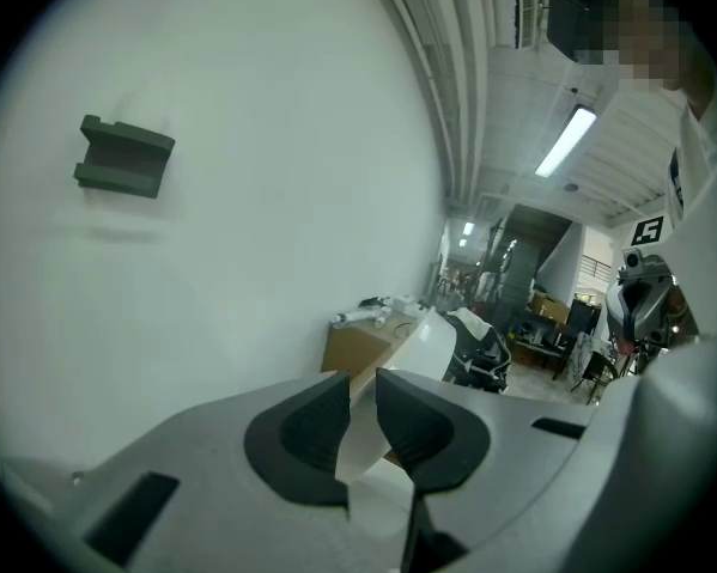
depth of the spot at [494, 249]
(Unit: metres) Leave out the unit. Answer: 3.44
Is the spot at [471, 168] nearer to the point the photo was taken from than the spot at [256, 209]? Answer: nope
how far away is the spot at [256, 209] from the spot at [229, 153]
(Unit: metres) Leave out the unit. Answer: 0.16
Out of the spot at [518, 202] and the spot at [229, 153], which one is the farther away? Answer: spot at [518, 202]
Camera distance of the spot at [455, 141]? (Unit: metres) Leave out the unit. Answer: 1.59
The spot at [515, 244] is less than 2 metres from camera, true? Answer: nope
